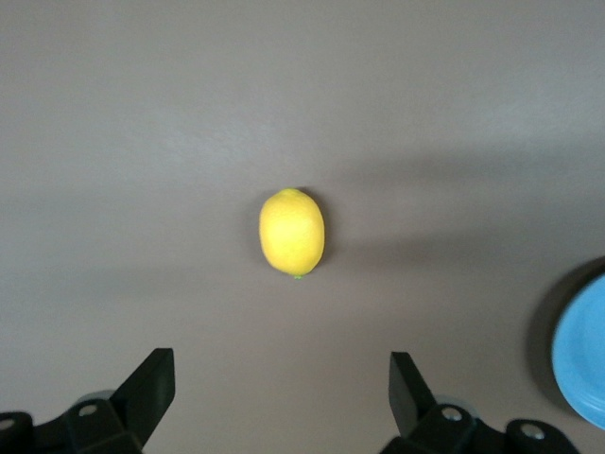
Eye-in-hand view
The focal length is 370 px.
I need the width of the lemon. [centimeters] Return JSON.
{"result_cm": 6.4}
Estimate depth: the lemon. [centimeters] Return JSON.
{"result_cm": 34.8}
